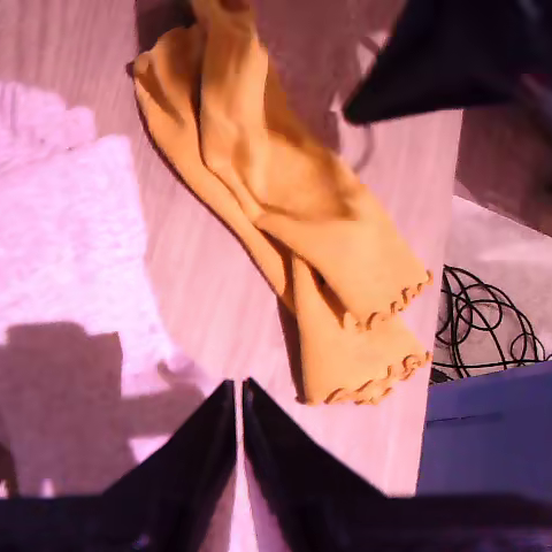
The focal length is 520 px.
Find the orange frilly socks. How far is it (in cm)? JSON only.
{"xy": [305, 230], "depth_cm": 26.6}
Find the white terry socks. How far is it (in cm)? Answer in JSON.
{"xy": [41, 230], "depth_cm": 21.4}
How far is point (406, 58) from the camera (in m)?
0.217
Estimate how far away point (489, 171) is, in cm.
159.2
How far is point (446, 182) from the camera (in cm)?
34.7
